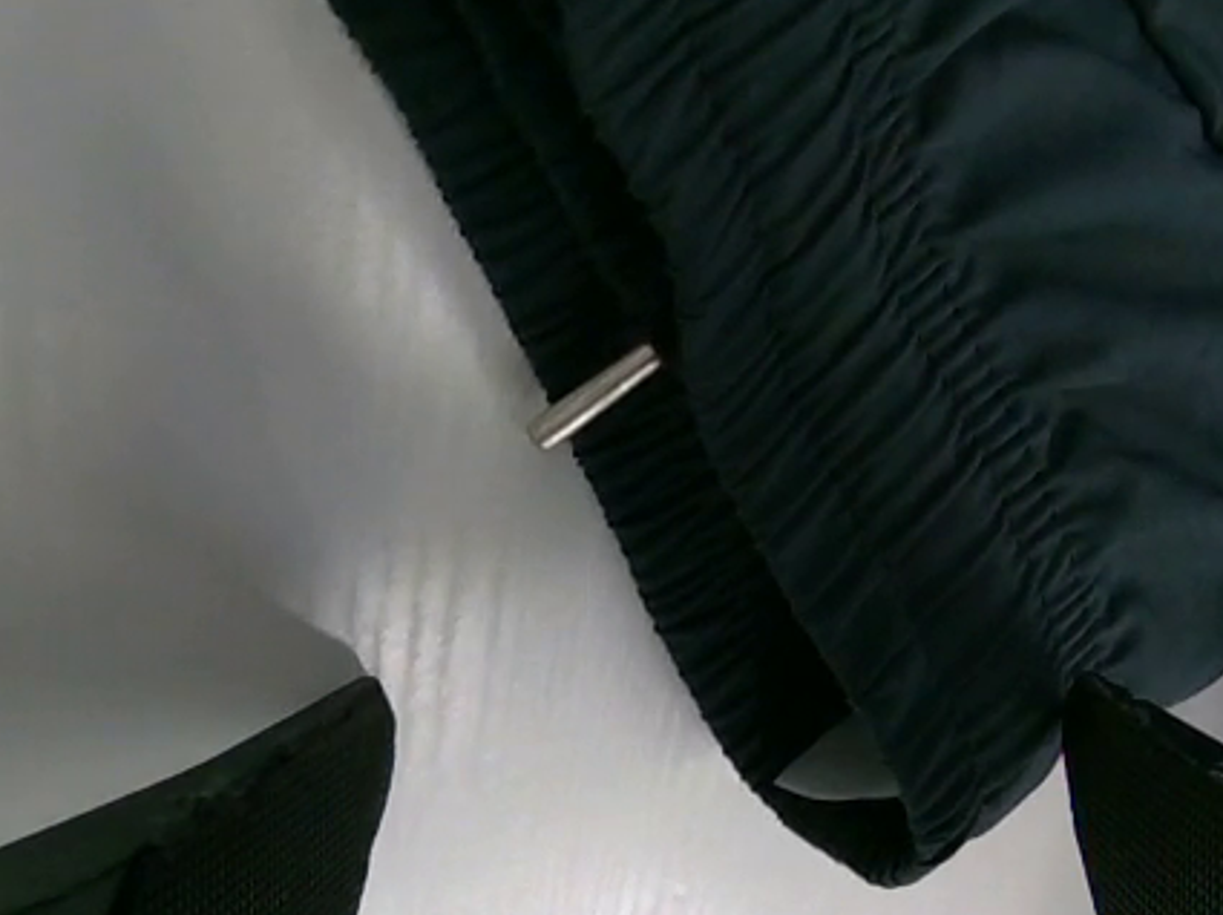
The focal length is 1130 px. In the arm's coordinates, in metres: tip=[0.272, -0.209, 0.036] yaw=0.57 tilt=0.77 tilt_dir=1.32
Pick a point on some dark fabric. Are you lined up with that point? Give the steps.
Dark fabric: pixel (1023, 202)
Spot straight below the gripper: (688, 665)
Offset right in the image ~ 0.046 m
Offset up in the image ~ 0.059 m
Image right, in the arm's axes = (cos(yaw), sin(yaw)) = (cos(0.57), sin(0.57)) = (0.842, 0.540)
Image up, in the arm's axes = (-sin(yaw), cos(yaw)) = (-0.540, 0.842)
Move = offset right * image right + offset up * image up = 0.046 * (0.842, 0.540) + 0.059 * (-0.540, 0.842) = (0.007, 0.075) m
Target = tip + move = (0.272, -0.209) + (0.007, 0.075) = (0.279, -0.134) m
Length of the move = sqrt(0.007**2 + 0.075**2) = 0.075 m
Lined up (within 0.02 m)? 0.075 >= 0.02, so no
